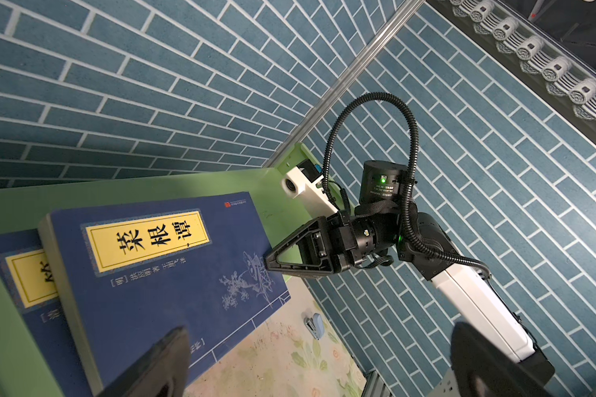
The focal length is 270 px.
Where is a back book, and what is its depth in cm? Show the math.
Position in the image: (155, 266)
Edge pixels: (65, 315), (269, 249)
Span in pixels = sqrt((269 - 65)^2 + (315 - 249)^2) = 214 px
Actual span ≈ 17.4 cm
Distance = focal length * actual span / span in pixels = 270 * 17.4 / 214 = 22.0 cm
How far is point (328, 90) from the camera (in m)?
0.890
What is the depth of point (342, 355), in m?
0.792
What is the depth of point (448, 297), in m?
0.317
